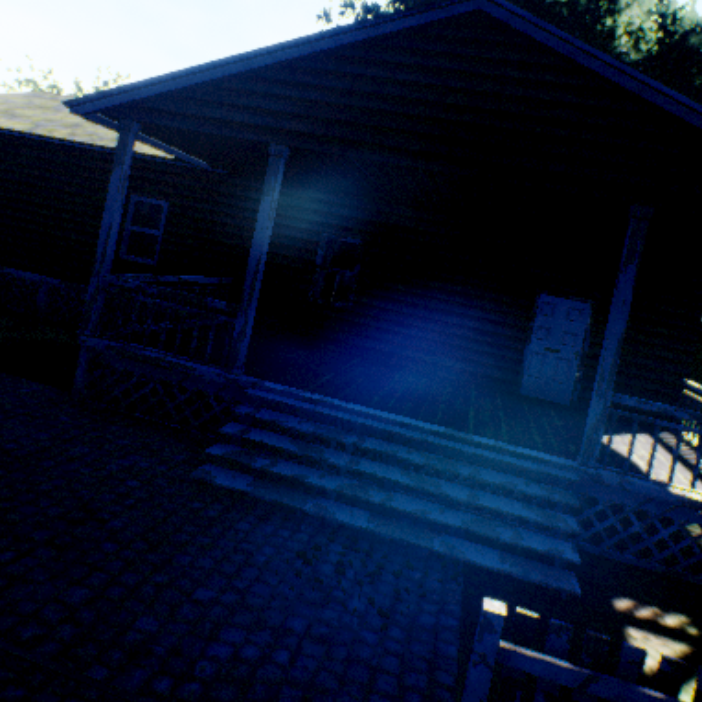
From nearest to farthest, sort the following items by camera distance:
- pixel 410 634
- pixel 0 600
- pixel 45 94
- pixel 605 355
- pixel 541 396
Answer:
pixel 0 600
pixel 410 634
pixel 605 355
pixel 541 396
pixel 45 94

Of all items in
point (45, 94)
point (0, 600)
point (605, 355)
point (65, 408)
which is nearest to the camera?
point (0, 600)

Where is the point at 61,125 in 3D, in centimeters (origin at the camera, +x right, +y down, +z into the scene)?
(-738, -581, 1440)

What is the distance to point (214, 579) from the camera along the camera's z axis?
5.62m

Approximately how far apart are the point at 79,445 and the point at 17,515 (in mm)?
1967

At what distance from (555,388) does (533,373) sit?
53cm

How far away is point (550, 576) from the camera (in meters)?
6.69

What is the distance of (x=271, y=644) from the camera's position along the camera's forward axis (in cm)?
495

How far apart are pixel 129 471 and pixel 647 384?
32.8 feet

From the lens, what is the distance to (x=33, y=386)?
9.75 m

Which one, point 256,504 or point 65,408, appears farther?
point 65,408

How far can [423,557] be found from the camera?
6.87m

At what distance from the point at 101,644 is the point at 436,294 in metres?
9.71

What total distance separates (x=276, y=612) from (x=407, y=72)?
6.63m

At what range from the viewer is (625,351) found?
12195 millimetres

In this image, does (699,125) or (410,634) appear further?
(699,125)

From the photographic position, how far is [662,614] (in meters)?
6.78

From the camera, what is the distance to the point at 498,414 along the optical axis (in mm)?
10293

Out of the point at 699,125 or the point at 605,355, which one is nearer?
the point at 699,125

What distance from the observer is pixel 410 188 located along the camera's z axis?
32.3 feet

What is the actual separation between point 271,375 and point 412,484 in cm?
323

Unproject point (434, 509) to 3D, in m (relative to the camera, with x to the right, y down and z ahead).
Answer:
(1.00, 1.81, 7.26)

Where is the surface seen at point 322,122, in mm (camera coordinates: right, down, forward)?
(-396, -3293, 8018)
